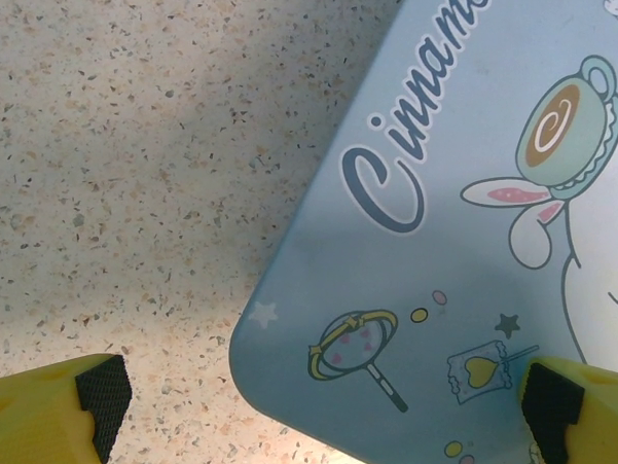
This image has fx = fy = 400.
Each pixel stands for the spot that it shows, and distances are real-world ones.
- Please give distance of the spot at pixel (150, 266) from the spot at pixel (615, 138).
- 157 mm
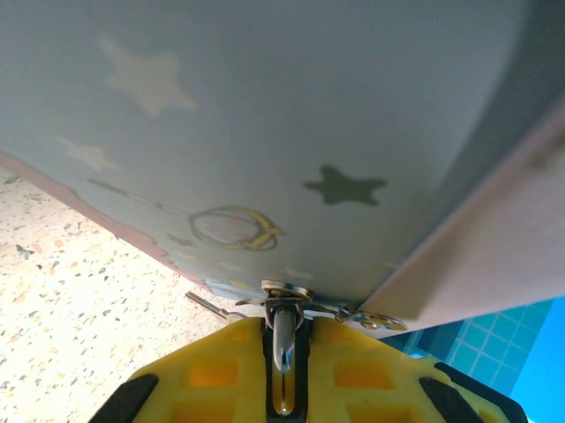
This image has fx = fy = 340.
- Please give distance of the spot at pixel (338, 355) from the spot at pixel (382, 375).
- 9 mm
